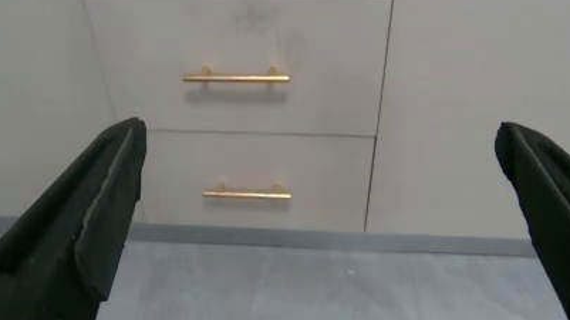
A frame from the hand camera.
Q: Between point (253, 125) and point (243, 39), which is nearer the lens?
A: Point (243, 39)
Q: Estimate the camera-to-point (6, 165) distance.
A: 87.2 cm
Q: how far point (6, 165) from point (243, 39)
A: 53.9 cm
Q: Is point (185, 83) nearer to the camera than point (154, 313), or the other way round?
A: Point (185, 83)
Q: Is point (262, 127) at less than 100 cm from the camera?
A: Yes
